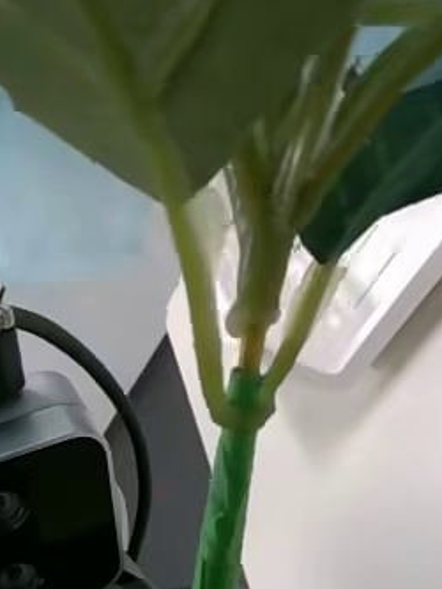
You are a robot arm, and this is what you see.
[request] what is distance of the surface at (423, 535) to the camera
Options: 6.5 inches | 19.1 inches | 11.1 inches
[reply] 19.1 inches
[request] what is distance of the surface at (313, 384) to the camera
Options: 12.4 inches | 25.6 inches
[reply] 25.6 inches
[request] what is distance of the surface at (289, 522) to the camera
Options: 24.0 inches | 14.1 inches
[reply] 24.0 inches
[request] what is distance of the surface at (312, 420) to the camera
Options: 39.2 inches | 25.0 inches | 96.3 inches | 61.4 inches
[reply] 25.0 inches
